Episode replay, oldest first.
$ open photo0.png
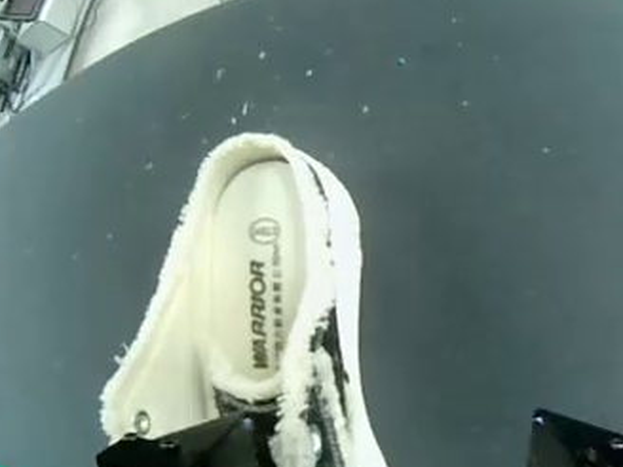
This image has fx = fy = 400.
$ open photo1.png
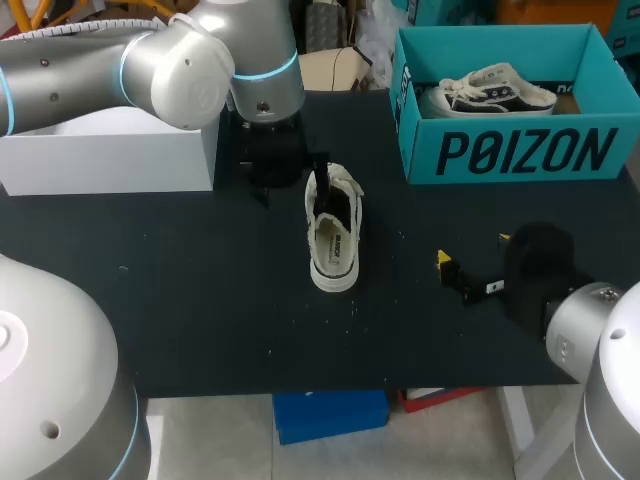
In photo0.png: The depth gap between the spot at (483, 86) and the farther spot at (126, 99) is 3.4 inches.
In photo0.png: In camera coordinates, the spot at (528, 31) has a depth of 7.3 inches.
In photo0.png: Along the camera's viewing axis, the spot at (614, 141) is 6.4 inches out.
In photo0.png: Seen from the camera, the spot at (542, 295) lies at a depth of 6.5 inches.
